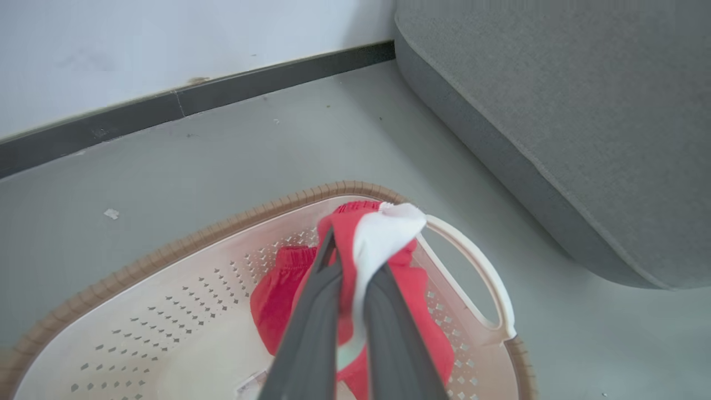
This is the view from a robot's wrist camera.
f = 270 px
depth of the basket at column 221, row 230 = 19 cm
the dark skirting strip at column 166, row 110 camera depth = 37 cm
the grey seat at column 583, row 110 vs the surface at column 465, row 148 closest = the grey seat at column 583, row 110
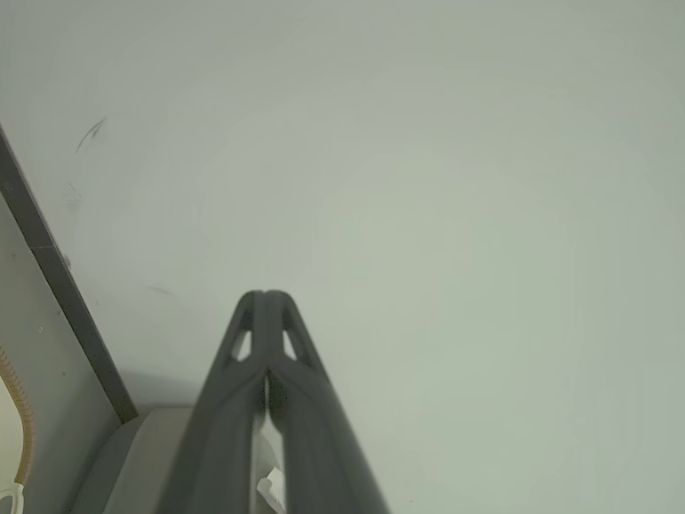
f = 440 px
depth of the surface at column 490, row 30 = 43 cm
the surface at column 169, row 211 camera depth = 58 cm
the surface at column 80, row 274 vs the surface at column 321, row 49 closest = the surface at column 321, row 49
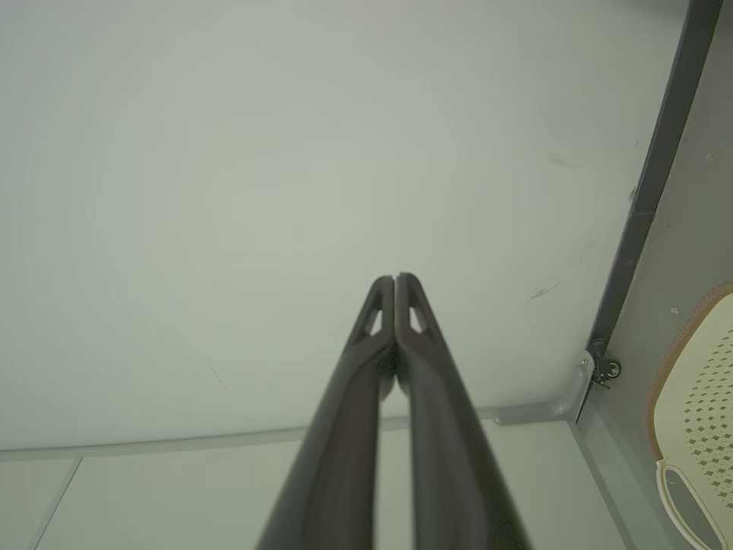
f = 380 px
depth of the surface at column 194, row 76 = 47 cm
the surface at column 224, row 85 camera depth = 48 cm
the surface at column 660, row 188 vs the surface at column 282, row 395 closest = the surface at column 660, row 188
